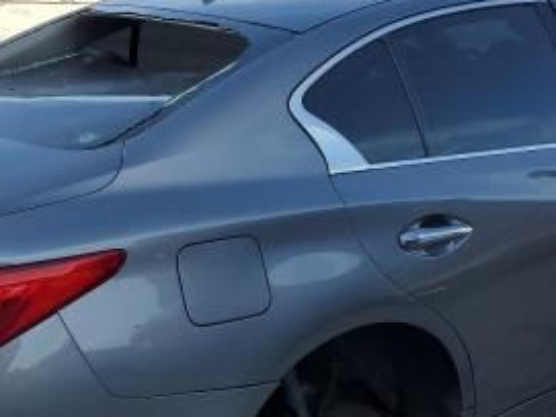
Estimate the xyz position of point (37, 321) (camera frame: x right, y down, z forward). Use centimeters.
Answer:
(-50, 23, 227)

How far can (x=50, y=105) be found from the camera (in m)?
2.97

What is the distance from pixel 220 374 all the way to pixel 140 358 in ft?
0.65

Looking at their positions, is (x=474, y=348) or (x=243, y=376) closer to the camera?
(x=243, y=376)

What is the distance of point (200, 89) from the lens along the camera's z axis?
9.05 feet

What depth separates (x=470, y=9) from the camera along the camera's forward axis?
131 inches

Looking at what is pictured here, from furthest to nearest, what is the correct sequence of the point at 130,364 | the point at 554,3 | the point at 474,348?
the point at 554,3 → the point at 474,348 → the point at 130,364

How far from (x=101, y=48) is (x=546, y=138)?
4.57 ft

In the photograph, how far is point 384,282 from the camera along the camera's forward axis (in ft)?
8.97

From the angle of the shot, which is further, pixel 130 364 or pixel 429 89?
pixel 429 89

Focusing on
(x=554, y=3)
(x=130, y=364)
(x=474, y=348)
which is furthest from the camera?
(x=554, y=3)

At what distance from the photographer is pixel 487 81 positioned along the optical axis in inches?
128

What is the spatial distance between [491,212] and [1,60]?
1.68 meters

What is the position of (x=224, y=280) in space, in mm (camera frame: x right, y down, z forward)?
(-120, 162, 2454)

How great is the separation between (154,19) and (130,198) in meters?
1.05

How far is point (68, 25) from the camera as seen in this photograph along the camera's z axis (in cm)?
367

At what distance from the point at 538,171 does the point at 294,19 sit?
2.80 ft

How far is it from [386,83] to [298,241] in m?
0.66

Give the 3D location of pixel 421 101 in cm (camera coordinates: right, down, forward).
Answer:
(41, -30, 307)

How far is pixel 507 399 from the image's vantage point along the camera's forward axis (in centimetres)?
322

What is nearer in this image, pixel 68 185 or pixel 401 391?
pixel 68 185

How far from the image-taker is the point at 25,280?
89.1 inches

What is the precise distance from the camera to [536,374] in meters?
3.29
